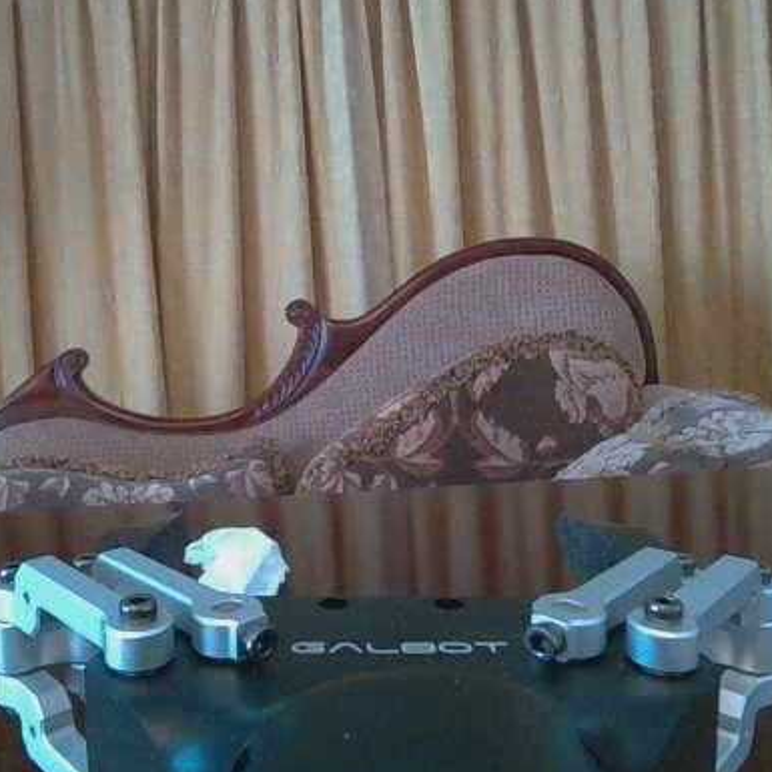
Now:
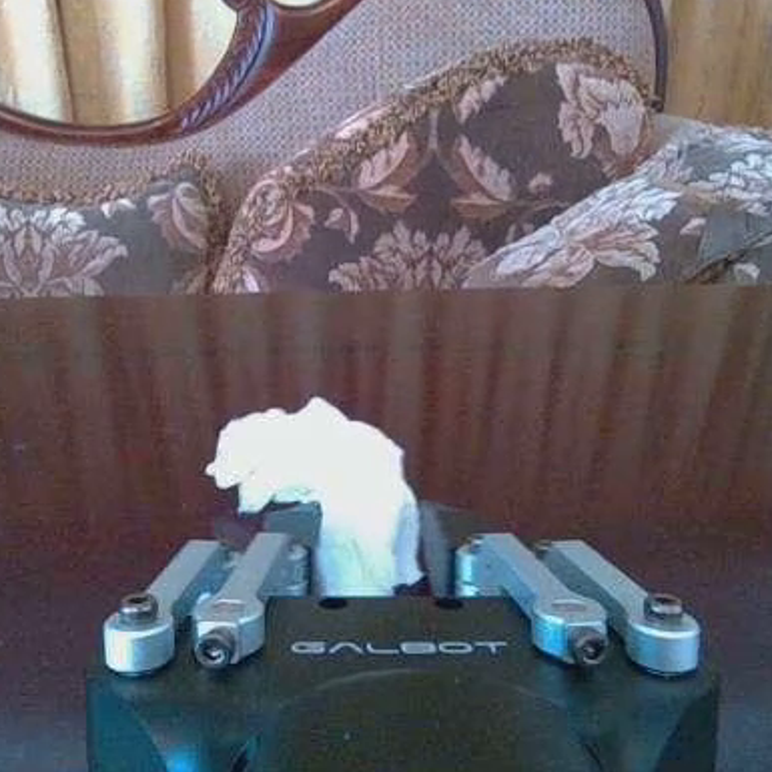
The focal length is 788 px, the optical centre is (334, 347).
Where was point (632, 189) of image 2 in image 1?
[615, 443]
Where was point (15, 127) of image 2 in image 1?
[123, 422]
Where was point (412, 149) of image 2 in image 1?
[438, 424]
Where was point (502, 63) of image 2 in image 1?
[504, 353]
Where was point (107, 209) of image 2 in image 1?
[193, 483]
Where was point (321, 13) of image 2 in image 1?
[364, 324]
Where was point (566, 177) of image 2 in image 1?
[567, 439]
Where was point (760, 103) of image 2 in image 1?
[764, 371]
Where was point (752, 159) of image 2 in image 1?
[716, 414]
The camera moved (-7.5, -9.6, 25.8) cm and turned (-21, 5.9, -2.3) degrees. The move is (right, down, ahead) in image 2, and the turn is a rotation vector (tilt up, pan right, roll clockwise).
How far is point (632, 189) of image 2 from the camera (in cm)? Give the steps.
Same point in image 1: (615, 443)
Lens distortion: small
Corrected for the turn = (615, 443) rotated by (21, -5.9, 2.3) degrees = (532, 161)
Disparity in x = 532 − 632 = -100 px
Pixels from centre = 532 − 334 = 198 px
Depth = (focal length × move right − pixels from centre × move ahead) ÷ disparity = (788 × (-7.5) − 198 × 25.8) ÷ (-100) = (-5910 − 5108.4) ÷ (-100) = -11018.4 ÷ (-100) = 110.2 cm
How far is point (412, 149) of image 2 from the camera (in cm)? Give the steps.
Same point in image 1: (438, 424)
Lens distortion: small
Corrected for the turn = (438, 424) rotated by (21, -5.9, 2.3) degrees = (360, 133)
Disparity in x = 360 − 412 = -52 px
Pixels from centre = 360 − 334 = 26 px
Depth = (focal length × move right − pixels from centre × move ahead) ÷ disparity = (788 × (-7.5) − 26 × 25.8) ÷ (-52) = (-5910 − 670.8) ÷ (-52) = -6580.8 ÷ (-52) = 126.6 cm
